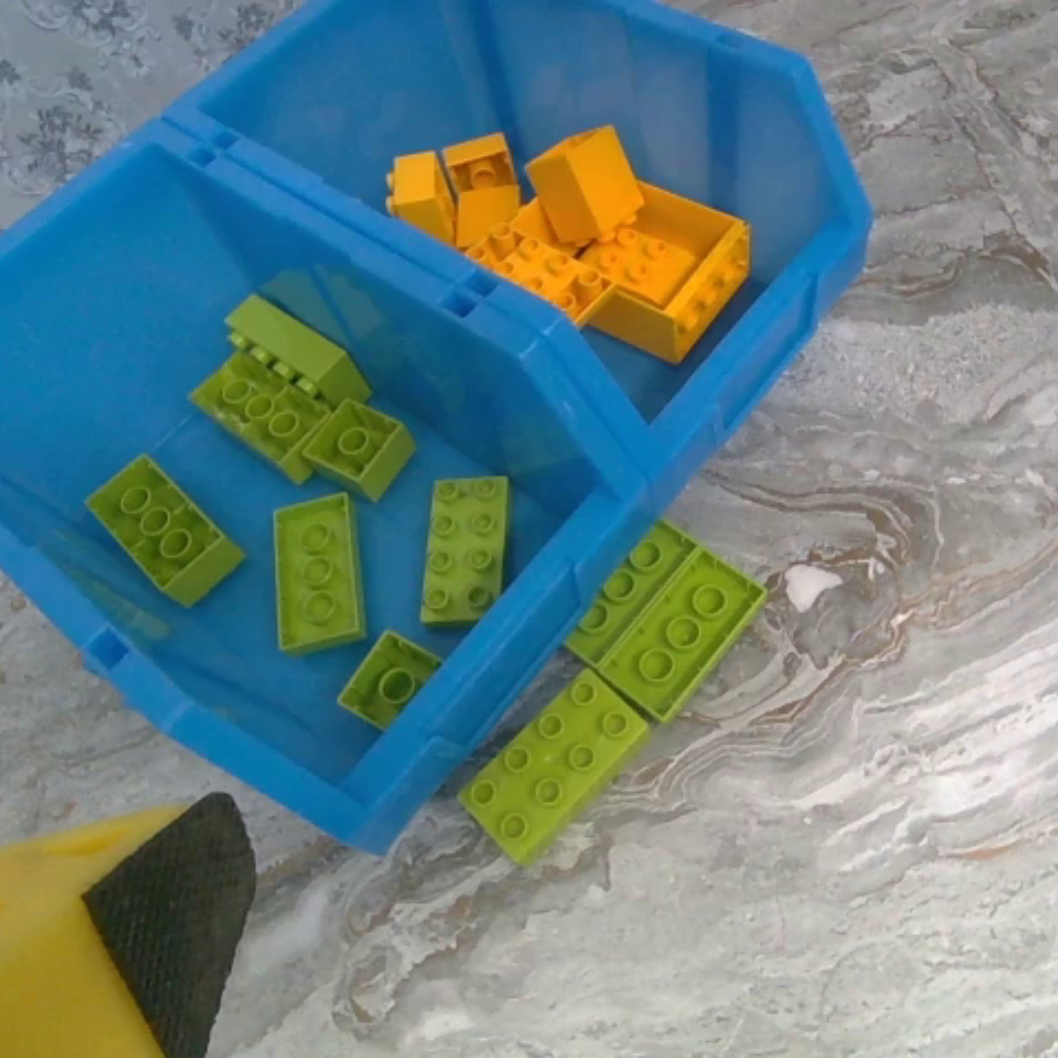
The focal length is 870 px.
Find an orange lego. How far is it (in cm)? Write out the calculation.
Position in the image: (585, 186)
Endpoints: (565, 139), (607, 234)
Apparent size = sqrt((607 - 565)**2 + (234 - 139)**2) = 104 px
Real size ~ 4.3 cm
Distance from the camera = focal length * real size / apparent size = 870 * 4.3 / 104 = 36.0 cm
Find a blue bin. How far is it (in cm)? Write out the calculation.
Position in the image: (76, 331)
Endpoints: (149, 126), (646, 528)
Apparent size = sqrt((646 - 149)**2 + (528 - 126)**2) = 639 px
Real size ~ 24.7 cm
Distance from the camera = focal length * real size / apparent size = 870 * 24.7 / 639 = 33.6 cm
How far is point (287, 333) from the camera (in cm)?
37.9
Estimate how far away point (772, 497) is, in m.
0.360
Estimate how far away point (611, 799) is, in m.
0.311
